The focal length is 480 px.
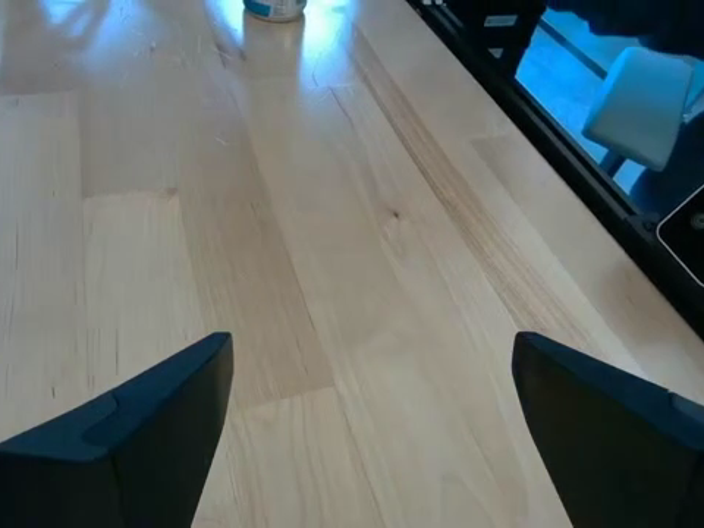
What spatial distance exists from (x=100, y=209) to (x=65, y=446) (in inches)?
8.12

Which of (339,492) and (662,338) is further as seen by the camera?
(662,338)

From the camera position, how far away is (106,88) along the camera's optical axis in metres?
0.293

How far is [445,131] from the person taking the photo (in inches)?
12.72

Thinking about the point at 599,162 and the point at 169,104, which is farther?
the point at 599,162

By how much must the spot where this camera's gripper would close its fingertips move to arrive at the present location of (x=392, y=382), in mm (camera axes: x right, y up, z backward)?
(13, -30, -92)

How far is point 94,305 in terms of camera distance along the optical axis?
19.9 cm

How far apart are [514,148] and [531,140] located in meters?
0.027

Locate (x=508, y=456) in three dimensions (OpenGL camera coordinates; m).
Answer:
(0.061, -0.076, -0.190)

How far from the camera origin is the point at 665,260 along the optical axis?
0.264 metres

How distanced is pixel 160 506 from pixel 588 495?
2.77 inches

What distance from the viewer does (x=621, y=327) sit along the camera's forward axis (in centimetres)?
24.2

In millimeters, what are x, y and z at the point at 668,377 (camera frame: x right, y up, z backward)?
(147, -53, -228)

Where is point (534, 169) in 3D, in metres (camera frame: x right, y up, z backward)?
(0.116, 0.060, -0.311)

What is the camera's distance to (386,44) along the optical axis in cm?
38.6

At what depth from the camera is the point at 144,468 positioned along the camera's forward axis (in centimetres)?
6.4

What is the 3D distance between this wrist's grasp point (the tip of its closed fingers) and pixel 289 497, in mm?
89

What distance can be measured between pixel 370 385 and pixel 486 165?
174 mm

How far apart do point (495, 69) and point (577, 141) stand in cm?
9.2

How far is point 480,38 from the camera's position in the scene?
0.609 m

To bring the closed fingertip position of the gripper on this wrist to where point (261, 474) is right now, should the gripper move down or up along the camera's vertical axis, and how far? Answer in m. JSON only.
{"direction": "down", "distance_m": 0.056}

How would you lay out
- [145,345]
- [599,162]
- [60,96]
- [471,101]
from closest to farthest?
[145,345], [60,96], [599,162], [471,101]

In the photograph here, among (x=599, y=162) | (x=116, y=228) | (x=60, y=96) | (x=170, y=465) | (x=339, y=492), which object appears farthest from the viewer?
(x=599, y=162)

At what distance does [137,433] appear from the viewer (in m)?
0.062

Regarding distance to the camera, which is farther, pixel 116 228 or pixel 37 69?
pixel 37 69

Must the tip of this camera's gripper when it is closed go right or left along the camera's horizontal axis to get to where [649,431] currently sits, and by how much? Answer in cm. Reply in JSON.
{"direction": "right", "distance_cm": 3.8}

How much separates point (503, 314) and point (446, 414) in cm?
6.3
